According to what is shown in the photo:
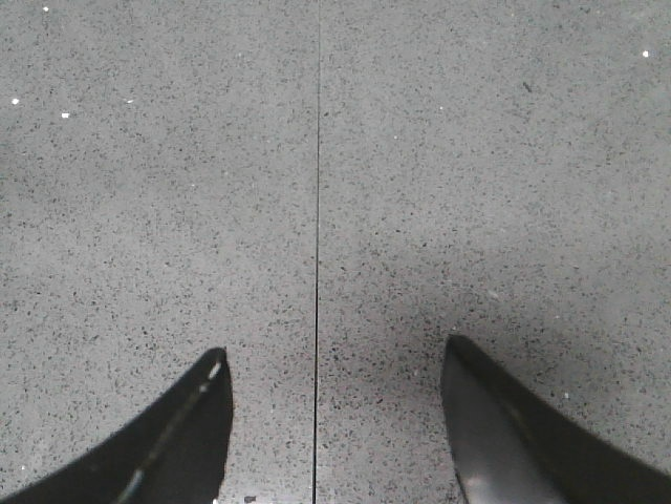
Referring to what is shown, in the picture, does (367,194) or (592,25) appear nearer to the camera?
(367,194)

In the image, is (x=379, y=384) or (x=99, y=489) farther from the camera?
(x=379, y=384)

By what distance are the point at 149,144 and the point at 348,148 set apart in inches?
6.25

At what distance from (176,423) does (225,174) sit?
1.102 feet

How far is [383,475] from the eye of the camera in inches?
12.93

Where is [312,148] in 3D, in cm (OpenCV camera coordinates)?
(-1.5, -7.2, 40.9)

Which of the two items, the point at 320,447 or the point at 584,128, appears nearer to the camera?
the point at 320,447

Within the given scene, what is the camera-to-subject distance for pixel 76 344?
361mm

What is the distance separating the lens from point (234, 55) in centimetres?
44.1

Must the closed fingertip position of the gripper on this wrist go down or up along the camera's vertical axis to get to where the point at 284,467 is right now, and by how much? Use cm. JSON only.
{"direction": "down", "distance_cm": 11.3}

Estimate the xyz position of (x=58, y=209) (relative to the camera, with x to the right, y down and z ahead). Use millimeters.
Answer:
(-209, -23, 397)

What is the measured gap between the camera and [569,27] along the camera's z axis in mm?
440

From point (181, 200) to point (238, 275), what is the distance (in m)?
0.08

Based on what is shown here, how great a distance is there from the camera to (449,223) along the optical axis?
38.4 cm

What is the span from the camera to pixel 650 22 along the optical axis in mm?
440

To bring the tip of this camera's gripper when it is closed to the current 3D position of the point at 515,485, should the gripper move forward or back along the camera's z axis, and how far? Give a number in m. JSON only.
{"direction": "back", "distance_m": 0.042}

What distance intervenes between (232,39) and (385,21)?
0.13 meters

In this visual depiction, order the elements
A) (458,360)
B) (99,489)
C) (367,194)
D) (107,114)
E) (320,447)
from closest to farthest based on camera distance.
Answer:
1. (99,489)
2. (458,360)
3. (320,447)
4. (367,194)
5. (107,114)

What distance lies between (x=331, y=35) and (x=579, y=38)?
20.7 cm

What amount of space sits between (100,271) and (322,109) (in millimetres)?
210

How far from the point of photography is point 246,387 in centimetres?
34.8

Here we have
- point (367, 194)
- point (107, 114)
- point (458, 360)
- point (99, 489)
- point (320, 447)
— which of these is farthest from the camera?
point (107, 114)

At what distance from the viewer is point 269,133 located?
1.358 ft

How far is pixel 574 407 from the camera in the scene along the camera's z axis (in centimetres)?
33.8

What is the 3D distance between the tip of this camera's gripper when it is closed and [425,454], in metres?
0.25

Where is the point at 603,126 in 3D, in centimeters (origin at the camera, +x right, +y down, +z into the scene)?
(21.2, -8.8, 40.7)

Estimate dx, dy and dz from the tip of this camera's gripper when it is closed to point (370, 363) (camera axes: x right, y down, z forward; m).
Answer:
(0.023, 0.052, 0.235)
